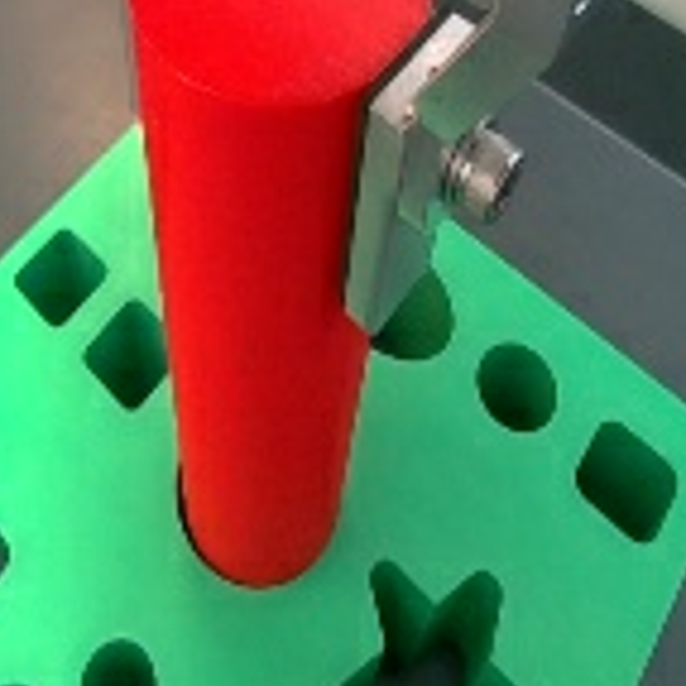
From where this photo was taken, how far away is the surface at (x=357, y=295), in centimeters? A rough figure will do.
About 13 centimeters.
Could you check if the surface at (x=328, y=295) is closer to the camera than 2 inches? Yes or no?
no
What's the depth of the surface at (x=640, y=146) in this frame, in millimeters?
That's 383 millimeters.
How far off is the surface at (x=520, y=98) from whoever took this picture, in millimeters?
It's about 392 millimeters away.
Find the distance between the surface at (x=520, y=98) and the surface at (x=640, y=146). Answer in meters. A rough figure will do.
Close to 0.06 meters.
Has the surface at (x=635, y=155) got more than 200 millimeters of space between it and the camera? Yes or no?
yes
